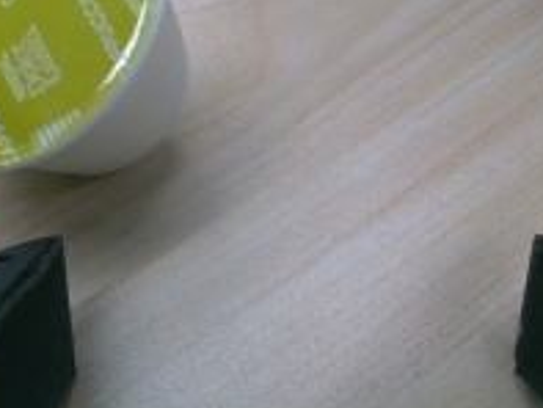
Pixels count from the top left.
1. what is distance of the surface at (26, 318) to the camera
Roughly 7.5 cm.
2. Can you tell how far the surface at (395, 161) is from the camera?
That's 13.0 cm.
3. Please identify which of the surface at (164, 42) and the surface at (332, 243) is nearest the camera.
Closer: the surface at (164, 42)
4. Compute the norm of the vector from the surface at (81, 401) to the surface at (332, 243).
About 5.5 cm apart.
